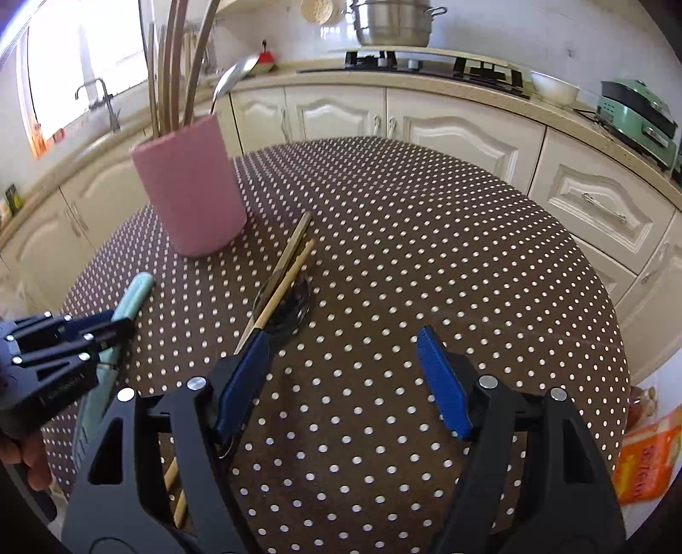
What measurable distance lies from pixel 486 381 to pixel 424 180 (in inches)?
9.52

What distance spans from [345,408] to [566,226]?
2.156ft

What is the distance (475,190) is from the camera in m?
0.255

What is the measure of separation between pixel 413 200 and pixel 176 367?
0.239 meters

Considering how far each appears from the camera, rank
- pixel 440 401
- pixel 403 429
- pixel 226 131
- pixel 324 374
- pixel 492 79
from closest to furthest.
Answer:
pixel 440 401, pixel 403 429, pixel 324 374, pixel 492 79, pixel 226 131

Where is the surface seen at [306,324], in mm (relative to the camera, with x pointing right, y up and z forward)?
(-22, -37, 156)

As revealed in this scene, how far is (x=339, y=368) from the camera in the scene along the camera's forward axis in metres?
0.135

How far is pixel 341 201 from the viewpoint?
0.247 meters

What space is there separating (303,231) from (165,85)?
185 mm

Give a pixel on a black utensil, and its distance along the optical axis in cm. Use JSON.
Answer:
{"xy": [290, 310], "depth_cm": 16.3}

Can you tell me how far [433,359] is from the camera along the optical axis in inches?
3.82

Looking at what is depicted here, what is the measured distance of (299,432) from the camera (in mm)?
110

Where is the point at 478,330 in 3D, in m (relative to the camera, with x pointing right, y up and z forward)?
(0.082, -0.041, 0.142)

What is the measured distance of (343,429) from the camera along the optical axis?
0.111 metres

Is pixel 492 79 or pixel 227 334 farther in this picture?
pixel 492 79

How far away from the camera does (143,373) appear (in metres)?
0.130

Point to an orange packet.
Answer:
(648, 460)

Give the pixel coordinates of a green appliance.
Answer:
(635, 114)

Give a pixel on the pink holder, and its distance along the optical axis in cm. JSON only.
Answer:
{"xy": [192, 187], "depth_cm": 16.9}

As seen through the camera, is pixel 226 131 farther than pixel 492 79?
Yes

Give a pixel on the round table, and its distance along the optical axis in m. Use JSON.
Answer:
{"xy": [426, 238], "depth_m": 0.203}

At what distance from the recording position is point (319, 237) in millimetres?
212
